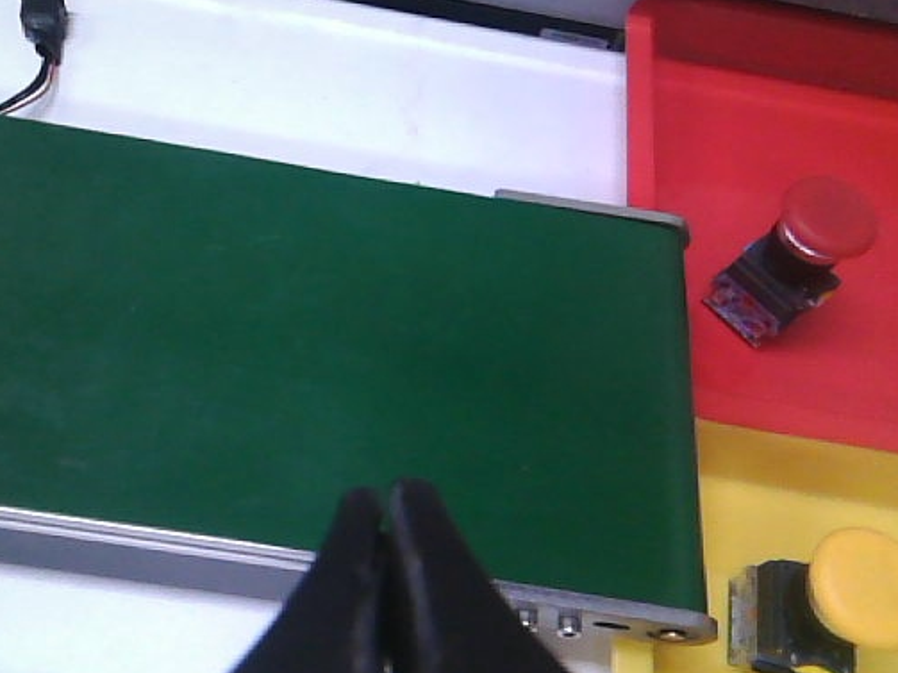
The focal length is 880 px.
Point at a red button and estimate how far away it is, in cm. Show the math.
Position in the image: (827, 220)
Opposite edges: (782, 212), (877, 226)
Apparent size = sqrt((877 - 782)**2 + (226 - 212)**2) = 96 px
Physical size ~ 3.6 cm
Depth = focal length * physical size / apparent size = 880 * 3.6 / 96 = 33.0 cm
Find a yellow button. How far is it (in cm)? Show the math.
Position in the image: (872, 593)
Opposite edges: (871, 531), (871, 647)
Apparent size = 647 - 531 = 116 px
Physical size ~ 3.6 cm
Depth = focal length * physical size / apparent size = 880 * 3.6 / 116 = 27.3 cm
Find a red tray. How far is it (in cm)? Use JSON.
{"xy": [752, 95], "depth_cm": 48.7}
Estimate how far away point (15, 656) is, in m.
0.31
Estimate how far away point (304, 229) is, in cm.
32.7
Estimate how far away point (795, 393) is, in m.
0.40
